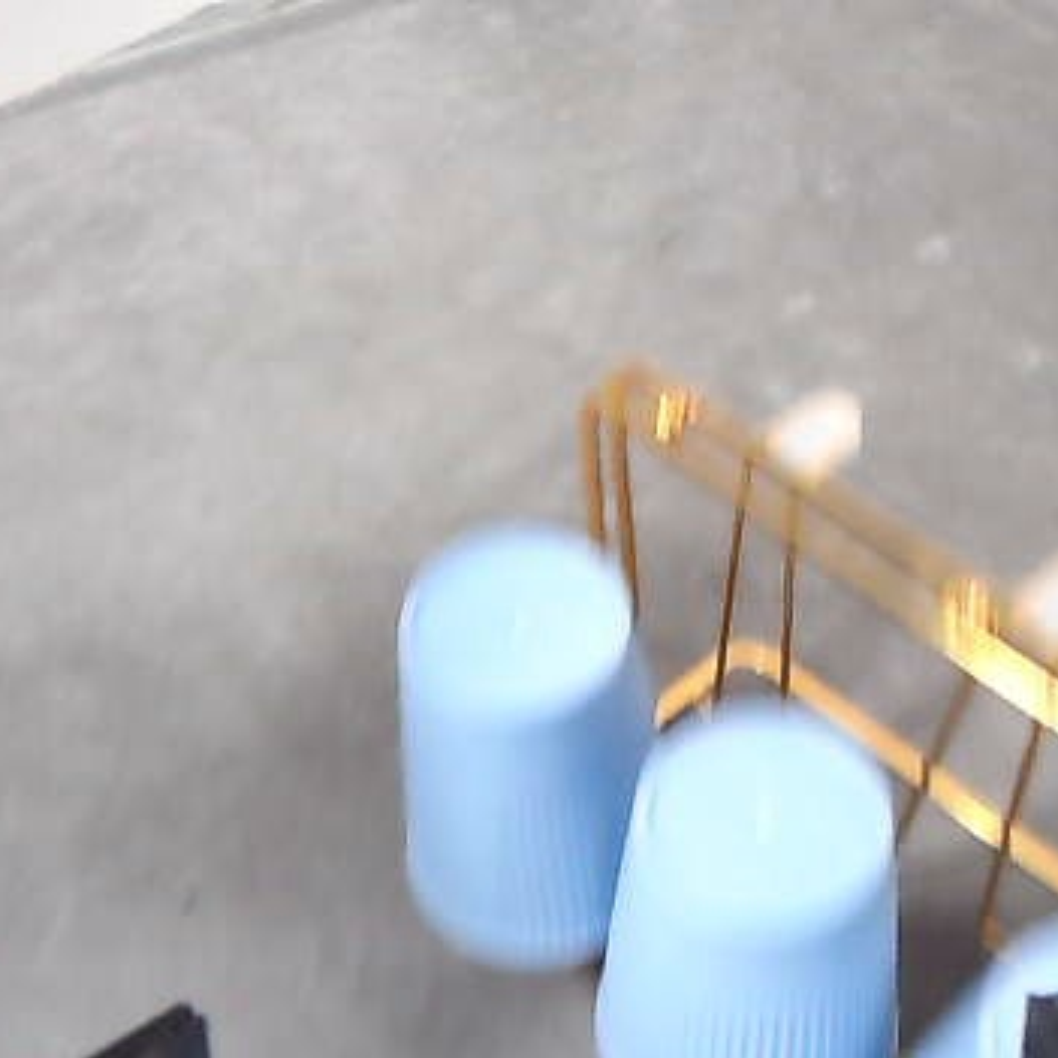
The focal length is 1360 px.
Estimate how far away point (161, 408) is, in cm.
59.0
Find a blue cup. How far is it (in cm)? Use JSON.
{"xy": [746, 1011], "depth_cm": 29.7}
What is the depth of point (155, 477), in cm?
56.7
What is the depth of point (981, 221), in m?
0.62
